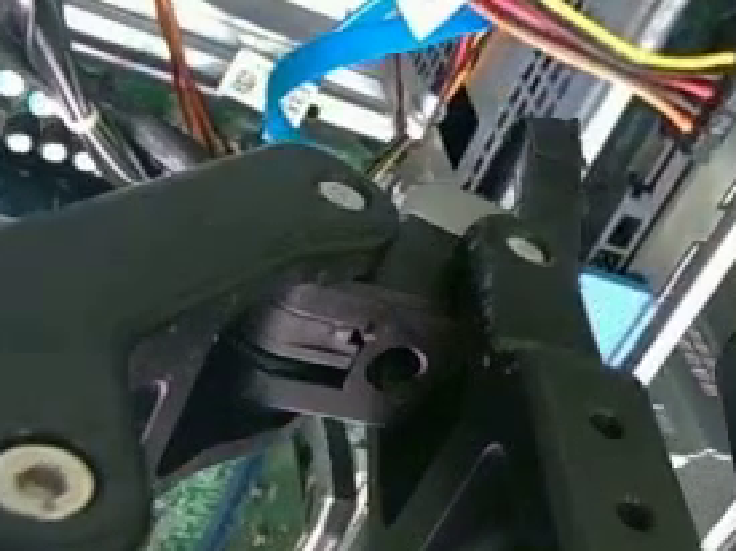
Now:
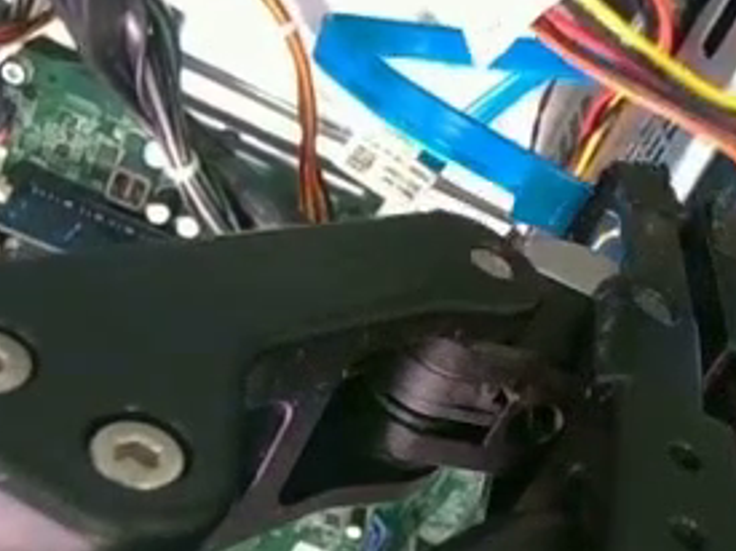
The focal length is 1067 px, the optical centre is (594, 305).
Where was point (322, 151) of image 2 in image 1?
[192, 63]
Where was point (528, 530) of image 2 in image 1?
on the gripper
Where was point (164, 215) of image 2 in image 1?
[26, 143]
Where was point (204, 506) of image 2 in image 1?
on the gripper
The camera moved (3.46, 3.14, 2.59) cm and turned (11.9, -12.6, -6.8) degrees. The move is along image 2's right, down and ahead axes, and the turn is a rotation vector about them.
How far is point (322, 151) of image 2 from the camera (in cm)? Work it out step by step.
Same point in image 1: (192, 63)
Lens distortion: small
Without the rotation = (192, 63) rotated by (-11.9, 12.6, 6.8) degrees = (466, 267)
Disparity in x = 466 − 322 = 144 px
Pixels from centre = 466 − 594 = -128 px
Depth = (focal length × move right − pixels from centre × move ahead) ÷ disparity = (1067 × 3.46 − (-128) × 2.59) ÷ 144 = (3691.82 − (-331.52)) ÷ 144 = 4023.34 ÷ 144 = 27.9 cm
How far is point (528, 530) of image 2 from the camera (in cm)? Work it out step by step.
Same point in image 1: it moves with the camera, so can't triangulate
Depth ≈ 8.5 cm
